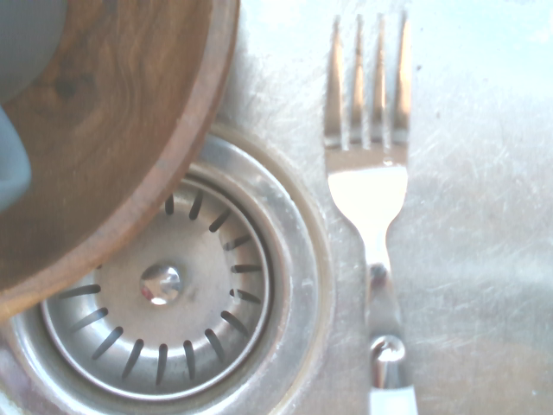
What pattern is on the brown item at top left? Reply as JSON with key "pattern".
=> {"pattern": "wood grain"}
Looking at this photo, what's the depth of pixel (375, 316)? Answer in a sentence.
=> Relative to the camera, pixel (375, 316) sits at a depth of 170 mm.
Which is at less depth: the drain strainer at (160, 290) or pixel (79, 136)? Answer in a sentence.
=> Looking at the drain strainer at (160, 290) and pixel (79, 136), what sits nearer the lens is pixel (79, 136).
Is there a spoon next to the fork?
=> No, none visible.
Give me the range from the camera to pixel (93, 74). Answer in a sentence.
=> The depth at pixel (93, 74) is 150 mm.
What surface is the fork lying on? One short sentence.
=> It is lying on the scratched metal bottom of a sink.
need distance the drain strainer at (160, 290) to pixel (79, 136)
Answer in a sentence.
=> The estimated distance from pixel (79, 136) to the drain strainer at (160, 290) is 58 mm.
